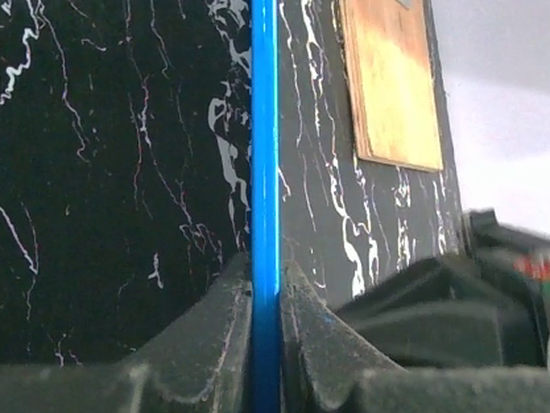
lens-to-point (x=182, y=140) distance (mm) ... 286
camera depth of point (x=223, y=180) (mm) ... 310
point (x=223, y=180) to point (x=41, y=165) dist (mm) ... 114
depth of point (x=400, y=358) (mm) ... 208
point (x=373, y=13) to point (x=116, y=309) depth separation (mm) ... 281
distance between point (x=373, y=13) and point (x=13, y=137) (mm) ... 393
point (x=41, y=165) range from camera (mm) ... 213
